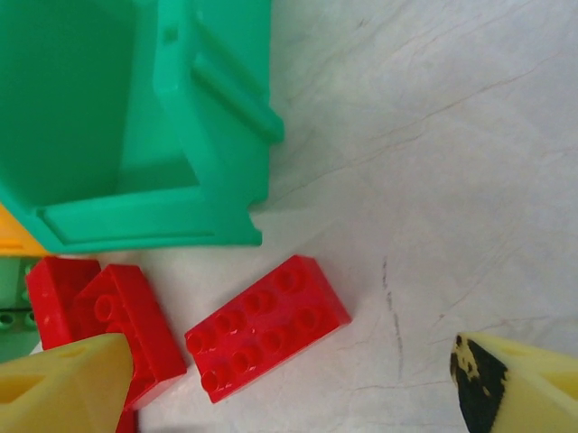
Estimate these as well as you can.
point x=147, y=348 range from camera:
161 mm
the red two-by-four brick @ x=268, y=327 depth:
138 mm
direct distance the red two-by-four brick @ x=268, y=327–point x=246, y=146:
74 mm
